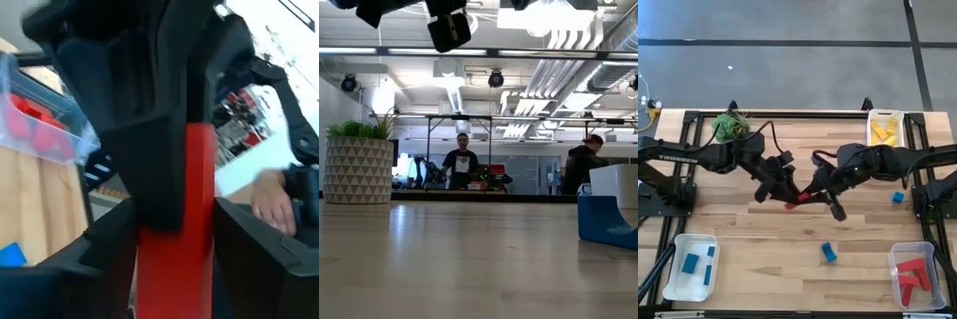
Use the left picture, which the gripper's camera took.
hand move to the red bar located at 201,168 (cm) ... right: 1, then up: 2, then back: 1
